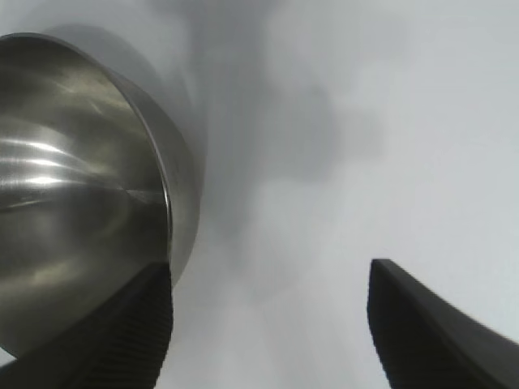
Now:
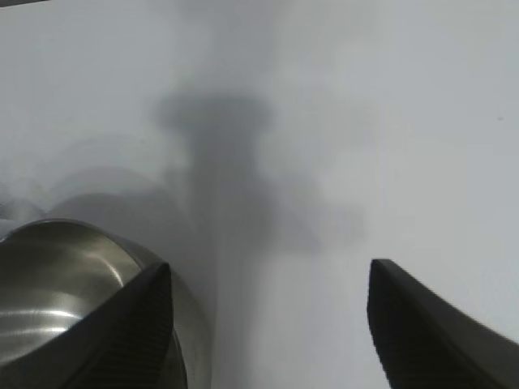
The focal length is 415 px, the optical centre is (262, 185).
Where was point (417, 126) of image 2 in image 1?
out of view
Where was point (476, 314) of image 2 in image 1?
[500, 188]
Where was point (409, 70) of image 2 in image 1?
out of view
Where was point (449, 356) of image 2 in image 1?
on the gripper
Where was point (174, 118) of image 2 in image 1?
out of view
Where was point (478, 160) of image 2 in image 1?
out of view
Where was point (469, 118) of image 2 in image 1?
out of view
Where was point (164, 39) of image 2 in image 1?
out of view
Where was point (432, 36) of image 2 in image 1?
out of view
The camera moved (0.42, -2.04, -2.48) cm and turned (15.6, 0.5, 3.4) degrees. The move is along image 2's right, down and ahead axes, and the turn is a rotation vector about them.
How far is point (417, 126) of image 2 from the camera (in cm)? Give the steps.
Same point in image 1: out of view, so can't triangulate
Depth by eye ≈ 28.1 cm
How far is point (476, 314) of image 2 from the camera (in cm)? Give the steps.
Same point in image 1: (500, 188)
Lens distortion: small
Corrected for the turn = (500, 188) rotated by (-15.6, -0.5, -3.4) degrees = (507, 289)
Shift in x = 507 − 476 = 31 px
Pixels from centre = 507 − 262 = 245 px
Depth = (focal length × move right − pixels from centre × move ahead) ÷ shift = (415 × 0.42 − 245 × (-2.48)) ÷ 31 = (174.3 − (-607.6)) ÷ 31 = 781.9 ÷ 31 = 25.2 cm
